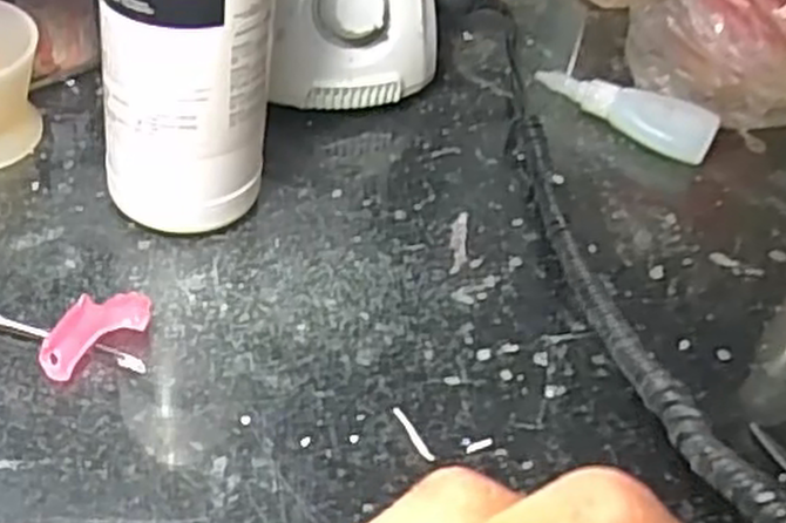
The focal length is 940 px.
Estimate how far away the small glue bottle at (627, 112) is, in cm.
47.9
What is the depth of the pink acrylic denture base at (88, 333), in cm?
35.2
